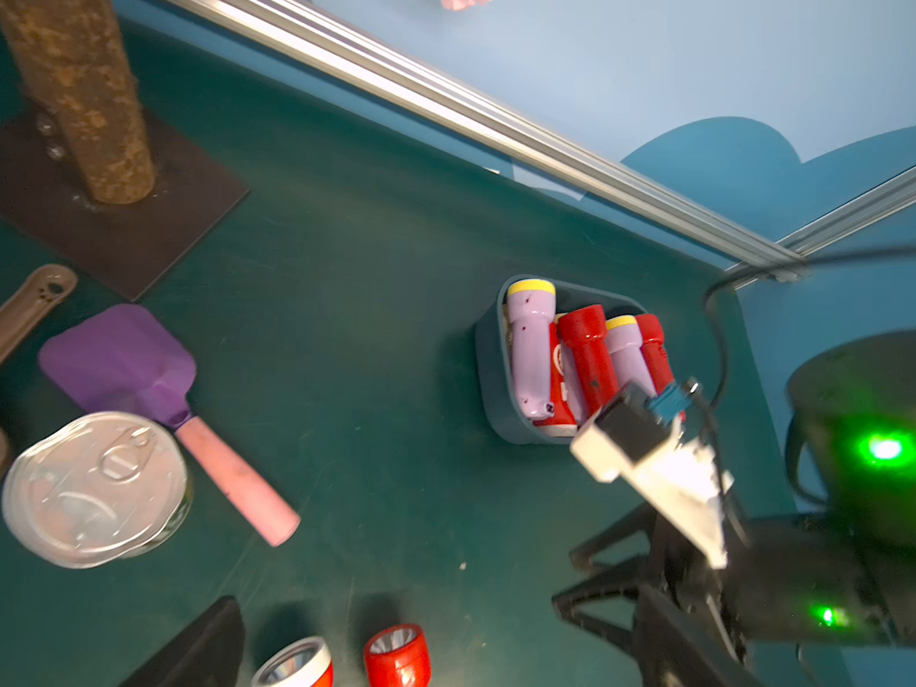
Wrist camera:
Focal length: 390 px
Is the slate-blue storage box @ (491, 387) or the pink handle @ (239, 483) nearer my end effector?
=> The pink handle.
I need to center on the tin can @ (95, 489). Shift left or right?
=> Left.
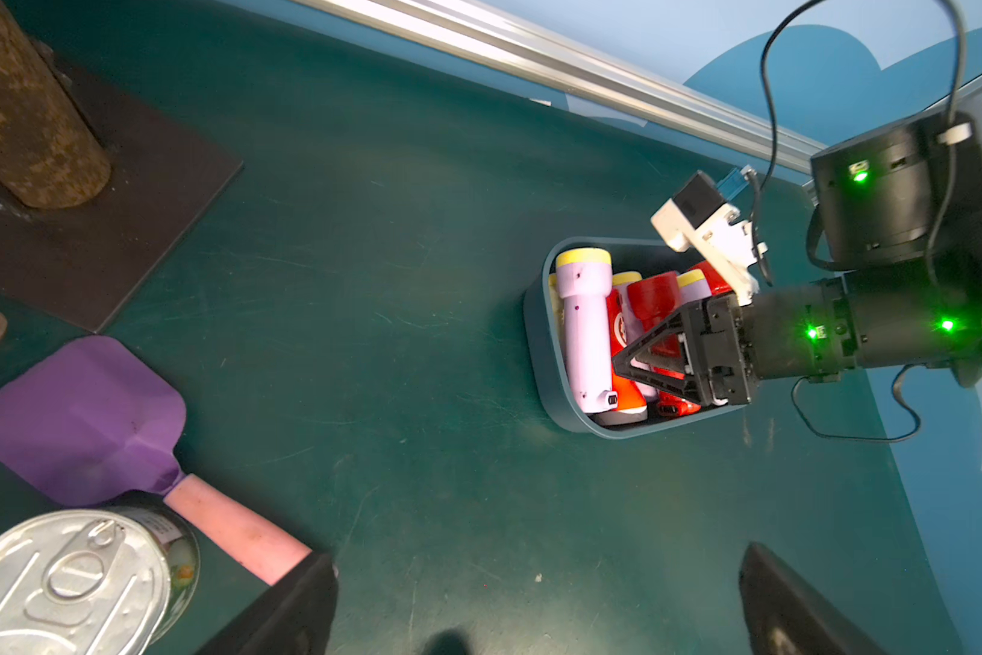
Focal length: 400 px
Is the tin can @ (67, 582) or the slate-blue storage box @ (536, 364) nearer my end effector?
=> The tin can.
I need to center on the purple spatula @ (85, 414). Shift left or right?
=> Left.
